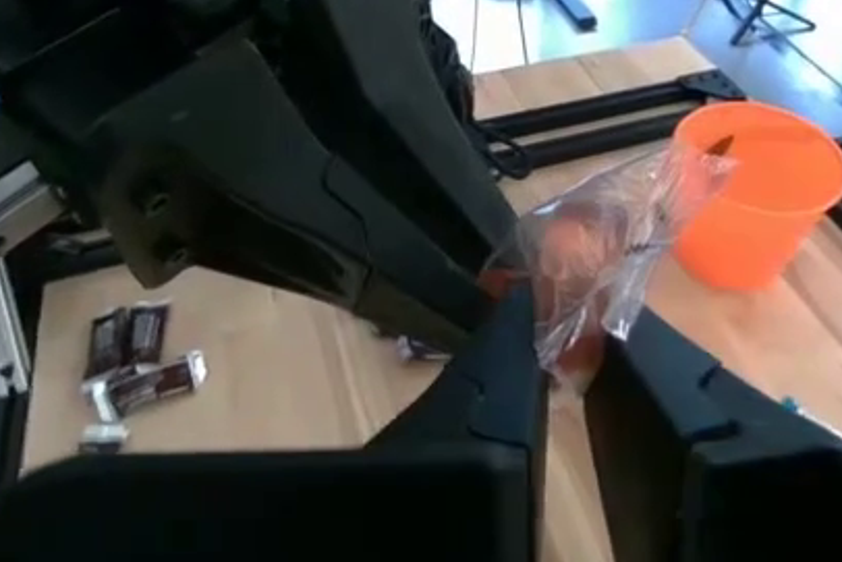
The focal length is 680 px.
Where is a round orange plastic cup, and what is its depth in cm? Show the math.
Location: (789, 183)
Edge pixels: (761, 104), (761, 287)
Size in pixels = 287 − 104 = 183 px
True size ≈ 16.8 cm
Distance = focal length × true size ÷ size in pixels = 680 × 16.8 ÷ 183 = 62.4 cm
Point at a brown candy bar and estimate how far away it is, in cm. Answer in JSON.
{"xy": [171, 380], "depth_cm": 50.8}
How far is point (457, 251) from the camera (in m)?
0.129
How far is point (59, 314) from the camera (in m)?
0.559
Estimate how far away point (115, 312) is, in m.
0.554
